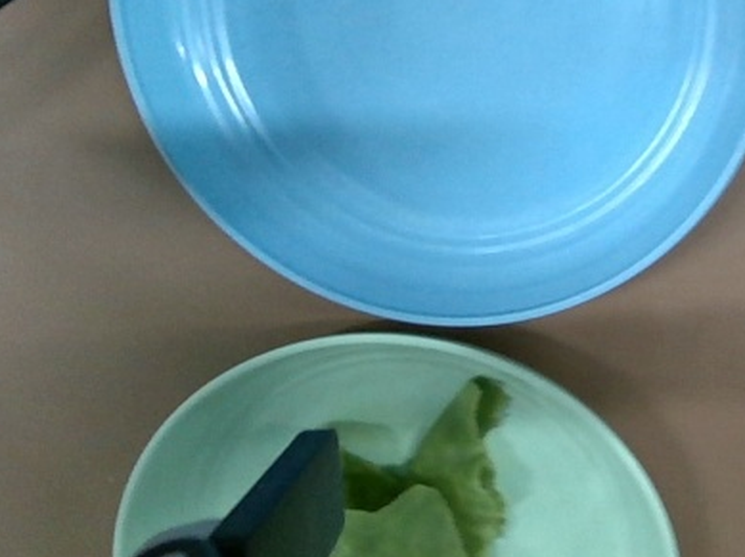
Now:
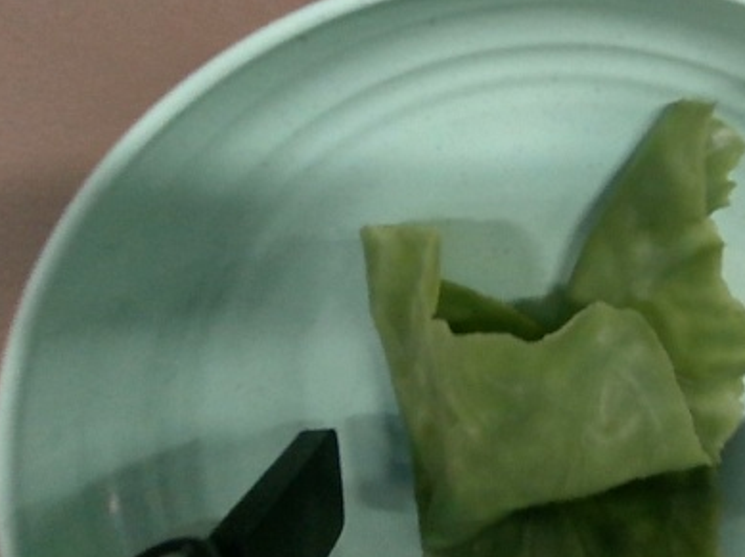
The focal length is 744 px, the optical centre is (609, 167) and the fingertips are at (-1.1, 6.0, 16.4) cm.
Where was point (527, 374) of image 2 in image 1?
[374, 524]
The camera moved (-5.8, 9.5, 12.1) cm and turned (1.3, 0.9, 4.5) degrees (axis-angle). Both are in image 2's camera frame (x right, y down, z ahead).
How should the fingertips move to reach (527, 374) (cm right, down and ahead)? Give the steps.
In image 1: (374, 524)
Lens distortion: small
With the camera's turn undone = (374, 524) rotated by (-1.3, -0.9, -4.5) degrees = (388, 565)
Disparity in y = 565 - 374 = 191 px
Pixels from centre = 565 - 167 = 398 px
Depth = (focal length × move down - pixels from centre × move ahead) / disparity = (744 × 9.5 - 398 × 12.1) / 191 = (7068 - 4815.8) / 191 = 2252.2 / 191 = 11.8 cm
Right of the camera = (x - centre x) × depth / focal length = (527 - 609) × 11.8 / 744 = -1.3 cm
Down from the camera = (y - centre y) × depth / focal length = (374 - 167) × 11.8 / 744 = 3.3 cm
From the fingertips = (right, down, depth) - fingertips = (-1.3, 3.3, 11.8) - (-1.1, 6.0, 16.4) = (-0.2, -2.7, -4.6) cm
Between the fingers? no
